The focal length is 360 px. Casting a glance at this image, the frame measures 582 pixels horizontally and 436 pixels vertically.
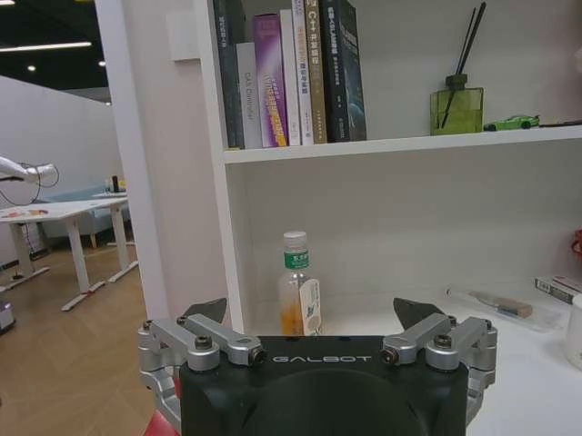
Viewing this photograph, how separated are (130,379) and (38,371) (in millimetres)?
601

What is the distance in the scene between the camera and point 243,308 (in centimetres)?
60.1

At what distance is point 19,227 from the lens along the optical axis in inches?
136.97

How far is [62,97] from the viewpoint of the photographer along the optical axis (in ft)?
14.558

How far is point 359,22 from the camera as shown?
704 millimetres

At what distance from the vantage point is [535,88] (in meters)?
0.738

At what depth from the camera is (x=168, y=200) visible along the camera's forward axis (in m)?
0.782

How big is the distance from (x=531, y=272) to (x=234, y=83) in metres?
0.769

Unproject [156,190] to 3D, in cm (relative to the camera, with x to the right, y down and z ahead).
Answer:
(-29.5, -7.2, 77.7)

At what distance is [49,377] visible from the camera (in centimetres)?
191.8

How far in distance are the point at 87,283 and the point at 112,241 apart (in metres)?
1.746

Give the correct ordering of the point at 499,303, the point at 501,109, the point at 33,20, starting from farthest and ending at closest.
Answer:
1. the point at 33,20
2. the point at 501,109
3. the point at 499,303

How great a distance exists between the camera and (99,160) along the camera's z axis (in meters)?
5.312

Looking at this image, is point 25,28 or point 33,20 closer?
point 25,28

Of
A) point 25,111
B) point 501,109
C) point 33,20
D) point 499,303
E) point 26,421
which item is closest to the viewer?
point 499,303

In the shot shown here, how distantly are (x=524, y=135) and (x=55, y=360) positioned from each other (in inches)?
98.46

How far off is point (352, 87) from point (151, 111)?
414 mm

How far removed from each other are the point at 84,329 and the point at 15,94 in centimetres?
331.1

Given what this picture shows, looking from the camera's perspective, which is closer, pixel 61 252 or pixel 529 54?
pixel 529 54

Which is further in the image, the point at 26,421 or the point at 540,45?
the point at 26,421

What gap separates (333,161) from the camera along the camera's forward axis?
764 millimetres

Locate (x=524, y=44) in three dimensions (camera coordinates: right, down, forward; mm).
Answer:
(469, -363, 720)

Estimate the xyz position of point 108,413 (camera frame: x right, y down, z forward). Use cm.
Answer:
(-82.9, 85.8, 160.1)
